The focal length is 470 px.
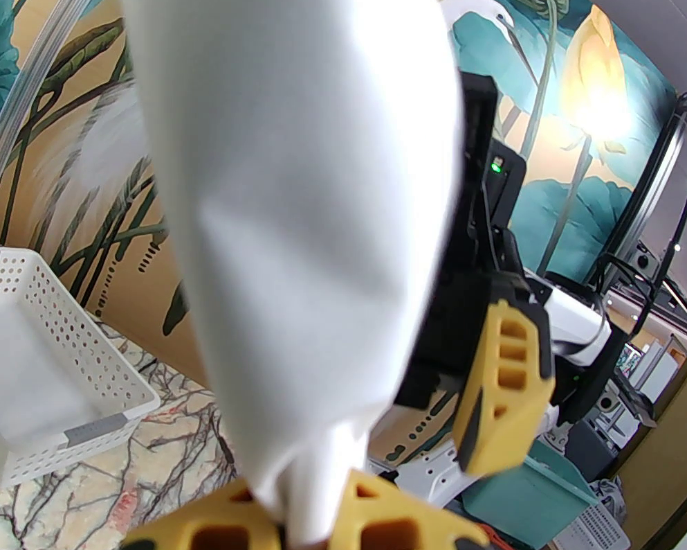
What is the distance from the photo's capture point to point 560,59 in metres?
0.658

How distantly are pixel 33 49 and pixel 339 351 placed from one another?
0.803 m

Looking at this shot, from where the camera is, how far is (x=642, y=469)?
2.707 m

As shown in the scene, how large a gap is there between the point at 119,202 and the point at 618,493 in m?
3.580

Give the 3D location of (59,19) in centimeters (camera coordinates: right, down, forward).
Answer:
(-45.6, -42.0, 55.6)

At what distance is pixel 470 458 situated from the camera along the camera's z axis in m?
0.128

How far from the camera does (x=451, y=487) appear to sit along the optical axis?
17.49 inches

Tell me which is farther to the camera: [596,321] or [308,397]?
[596,321]

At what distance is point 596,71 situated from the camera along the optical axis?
0.663m

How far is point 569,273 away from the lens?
749 mm

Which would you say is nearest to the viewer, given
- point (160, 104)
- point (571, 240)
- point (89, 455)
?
point (160, 104)

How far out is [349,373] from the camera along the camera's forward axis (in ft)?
0.202

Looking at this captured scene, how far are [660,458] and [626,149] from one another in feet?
10.235

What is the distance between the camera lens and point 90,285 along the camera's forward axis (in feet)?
2.299

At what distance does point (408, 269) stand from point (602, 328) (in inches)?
18.63

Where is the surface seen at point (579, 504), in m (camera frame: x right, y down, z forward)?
(0.485, 0.460, 0.739)

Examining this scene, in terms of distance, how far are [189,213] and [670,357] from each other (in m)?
4.759

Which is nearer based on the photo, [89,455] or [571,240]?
[89,455]

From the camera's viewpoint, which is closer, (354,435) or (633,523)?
(354,435)

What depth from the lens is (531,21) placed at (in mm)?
640

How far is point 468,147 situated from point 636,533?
3528mm

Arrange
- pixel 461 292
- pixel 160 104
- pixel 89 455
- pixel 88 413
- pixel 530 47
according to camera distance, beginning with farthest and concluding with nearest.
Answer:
pixel 530 47 > pixel 88 413 > pixel 89 455 > pixel 461 292 > pixel 160 104

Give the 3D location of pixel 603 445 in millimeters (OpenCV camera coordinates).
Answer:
(2092, 1346, 3001)
